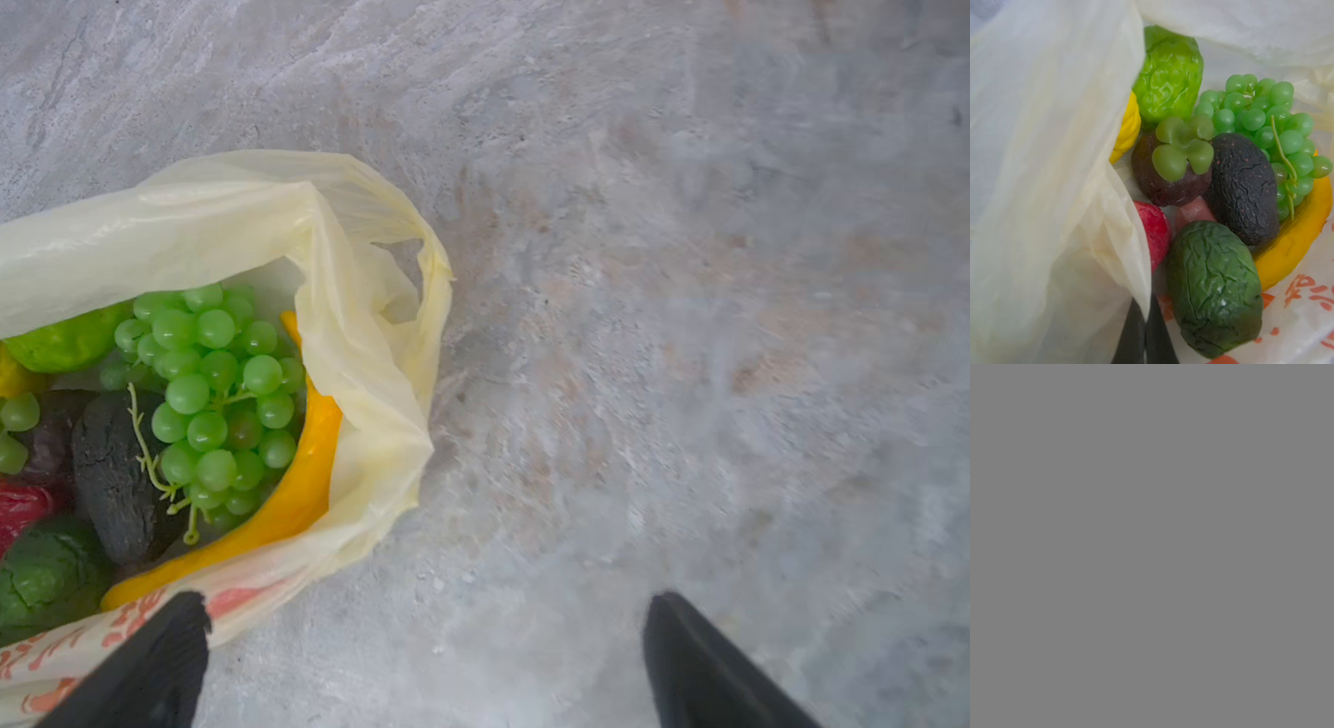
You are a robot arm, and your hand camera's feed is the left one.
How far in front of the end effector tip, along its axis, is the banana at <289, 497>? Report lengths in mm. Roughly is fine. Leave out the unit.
124
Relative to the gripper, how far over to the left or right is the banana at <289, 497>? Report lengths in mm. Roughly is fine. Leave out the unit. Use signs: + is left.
71
